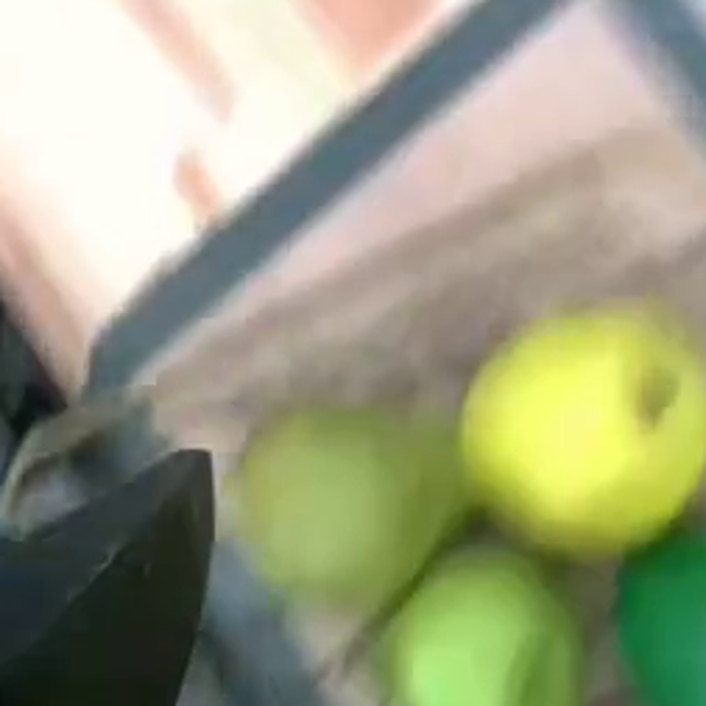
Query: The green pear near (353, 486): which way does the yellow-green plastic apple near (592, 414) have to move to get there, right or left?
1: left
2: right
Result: 1
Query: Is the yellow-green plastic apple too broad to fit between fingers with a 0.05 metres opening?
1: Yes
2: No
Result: 1
